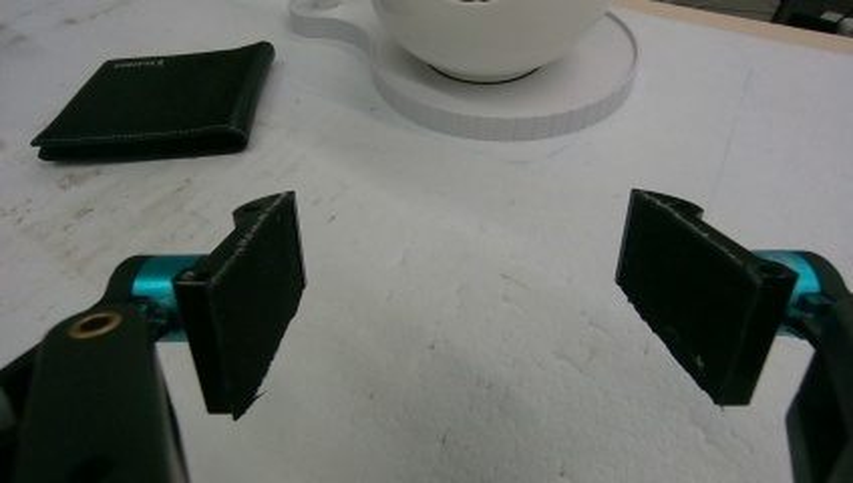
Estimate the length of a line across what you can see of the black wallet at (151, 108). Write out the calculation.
Real size ≈ 11.1 cm
Opposite edges: (54, 119), (258, 96)
Size in the image = sqrt((258 - 54)^2 + (119 - 96)^2) = 205 px
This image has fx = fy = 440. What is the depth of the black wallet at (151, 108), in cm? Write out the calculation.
Distance = focal length * real size / size in the image = 440 * 11.1 / 205 = 23.8 cm
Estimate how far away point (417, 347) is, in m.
0.164
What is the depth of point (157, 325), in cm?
7.5
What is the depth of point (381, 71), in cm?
26.1
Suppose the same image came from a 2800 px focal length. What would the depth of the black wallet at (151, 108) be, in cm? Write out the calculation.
Distance = focal length * real size / size in the image = 2800 * 11.1 / 205 = 151.6 cm
